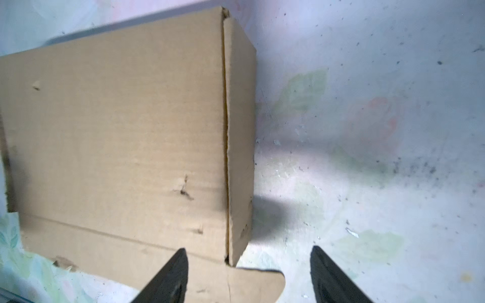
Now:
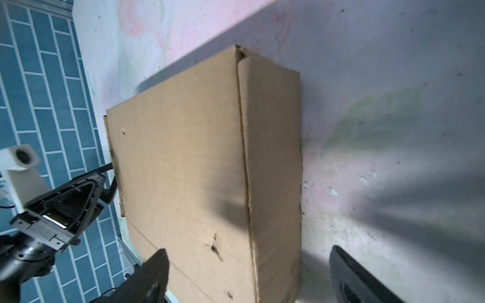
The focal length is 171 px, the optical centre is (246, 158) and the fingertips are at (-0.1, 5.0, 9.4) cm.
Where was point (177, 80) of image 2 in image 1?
[151, 27]
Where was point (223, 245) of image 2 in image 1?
[196, 183]
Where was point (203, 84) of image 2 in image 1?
[185, 33]
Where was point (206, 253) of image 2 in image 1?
[172, 201]
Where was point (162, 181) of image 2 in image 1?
[112, 137]
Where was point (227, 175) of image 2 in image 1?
[205, 114]
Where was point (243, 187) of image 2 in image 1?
[221, 122]
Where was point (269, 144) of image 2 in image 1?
[241, 93]
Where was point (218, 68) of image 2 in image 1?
[203, 21]
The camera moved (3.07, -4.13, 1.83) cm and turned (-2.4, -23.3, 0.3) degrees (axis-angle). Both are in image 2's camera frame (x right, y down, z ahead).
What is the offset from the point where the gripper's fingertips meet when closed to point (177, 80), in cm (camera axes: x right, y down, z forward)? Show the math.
Same point in image 1: (151, 27)
Lens distortion: small
With the camera's turn undone = (151, 27) rotated by (2.4, 23.3, -0.3) degrees = (227, 33)
Shift in x = 227 - 177 = 50 px
Pixels from centre = 227 - 246 = -19 px
Depth = (focal length · move right - pixels from centre · move ahead) / shift = (171 · 3.07 - (-19) · 1.83) / 50 = (524.97 - (-34.77)) / 50 = 559.74 / 50 = 11.2 cm
Right of the camera ≈ -4.6 cm
Down from the camera ≈ -4.8 cm
From the fingertips = (right, down, depth) - fingertips = (-4.6, -4.8, 11.2) - (-0.1, 5.0, 9.4) = (-4.5, -9.8, 1.8) cm
Is that point where the fingertips would close? no
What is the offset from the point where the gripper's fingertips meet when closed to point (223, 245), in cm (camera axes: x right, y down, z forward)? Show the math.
Same point in image 1: (196, 183)
Lens distortion: small
With the camera's turn undone = (196, 183) rotated by (2.4, 23.3, -0.3) degrees = (267, 175)
Shift in y = 175 - 245 = -70 px
Pixels from centre = 175 - 158 = 17 px
Depth = (focal length · move down - pixels from centre · move ahead) / shift = (171 · (-4.13) - 17 · 1.83) / (-70) = (-706.23 - 31.11) / (-70) = -737.34 / (-70) = 10.5 cm
Right of the camera ≈ -1.4 cm
Down from the camera ≈ 5.0 cm
From the fingertips = (right, down, depth) - fingertips = (-1.4, 5.0, 10.5) - (-0.1, 5.0, 9.4) = (-1.3, 0.0, 1.1) cm
Is that point where the fingertips would close? maybe
